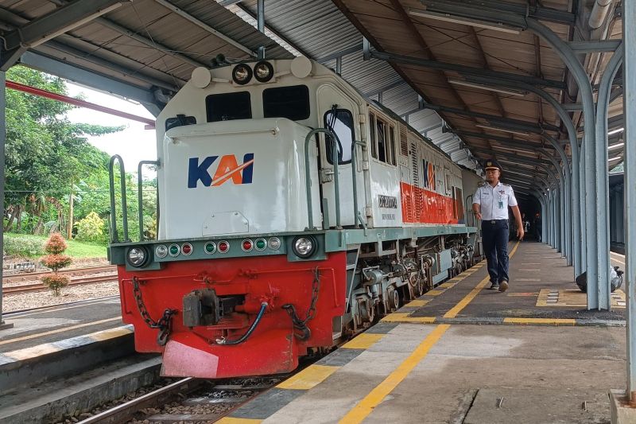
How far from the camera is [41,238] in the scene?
29750 millimetres

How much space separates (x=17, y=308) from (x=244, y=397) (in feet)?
28.6

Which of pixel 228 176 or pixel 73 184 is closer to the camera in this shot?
pixel 228 176

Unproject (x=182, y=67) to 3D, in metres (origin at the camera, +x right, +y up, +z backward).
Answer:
(-2.38, 2.54, -10.40)

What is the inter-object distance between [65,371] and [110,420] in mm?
1371

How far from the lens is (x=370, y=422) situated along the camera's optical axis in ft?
11.3

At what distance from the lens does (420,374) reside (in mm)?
4387

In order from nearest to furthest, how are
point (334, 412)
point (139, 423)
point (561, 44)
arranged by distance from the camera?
point (334, 412) < point (139, 423) < point (561, 44)

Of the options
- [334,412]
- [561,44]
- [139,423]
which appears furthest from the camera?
[561,44]

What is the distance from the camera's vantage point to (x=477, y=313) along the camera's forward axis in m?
6.80

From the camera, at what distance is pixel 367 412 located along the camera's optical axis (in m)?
3.59

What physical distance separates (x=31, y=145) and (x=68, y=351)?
86.1ft

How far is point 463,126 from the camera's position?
20.0m

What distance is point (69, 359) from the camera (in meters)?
6.38

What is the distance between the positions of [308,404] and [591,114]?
5036 millimetres

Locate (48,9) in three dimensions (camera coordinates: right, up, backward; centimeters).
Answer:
(-355, 267, -782)

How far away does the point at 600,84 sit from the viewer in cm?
666

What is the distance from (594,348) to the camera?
4992mm

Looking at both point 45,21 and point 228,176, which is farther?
point 45,21

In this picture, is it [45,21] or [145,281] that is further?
[45,21]

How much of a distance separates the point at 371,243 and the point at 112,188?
2.90 metres

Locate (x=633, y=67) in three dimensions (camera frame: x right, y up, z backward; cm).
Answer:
(152, 70, -286)

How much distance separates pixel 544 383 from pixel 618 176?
24.6m
